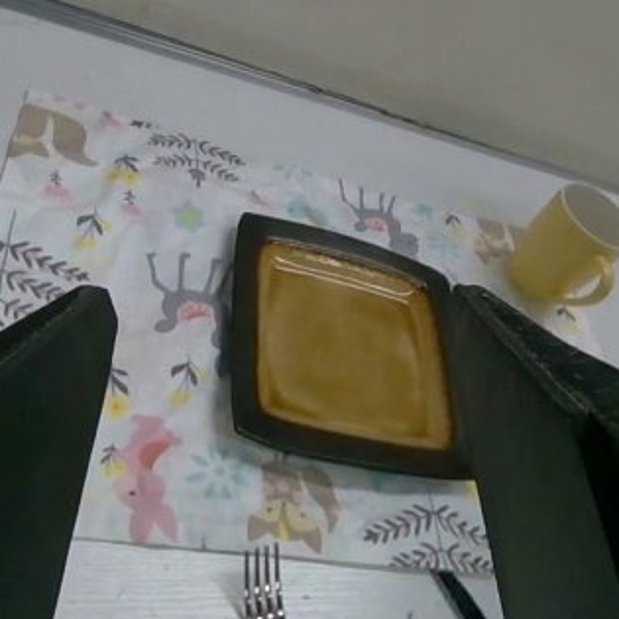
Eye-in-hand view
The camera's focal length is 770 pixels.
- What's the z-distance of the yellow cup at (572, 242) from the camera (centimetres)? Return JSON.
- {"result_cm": 66.9}
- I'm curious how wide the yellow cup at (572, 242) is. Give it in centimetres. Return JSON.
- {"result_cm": 7.9}
